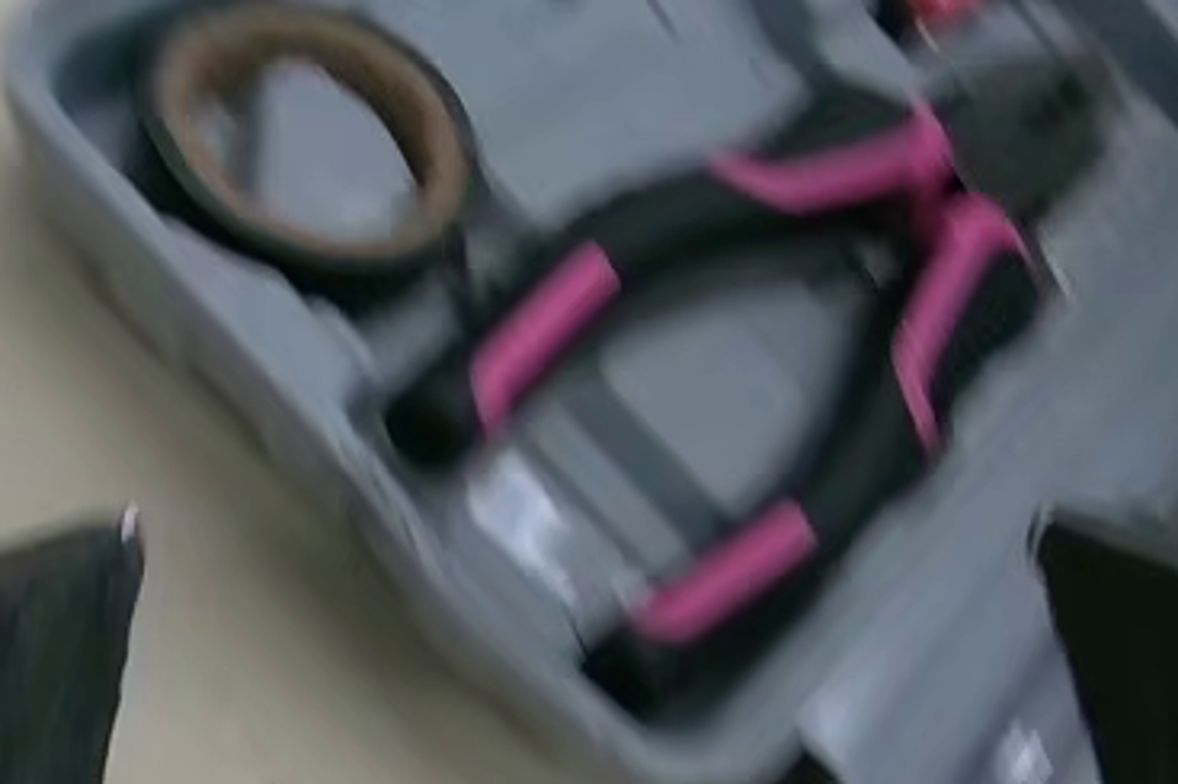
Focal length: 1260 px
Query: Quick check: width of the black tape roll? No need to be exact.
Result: About 4 centimetres
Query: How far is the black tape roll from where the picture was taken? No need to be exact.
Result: About 16 centimetres
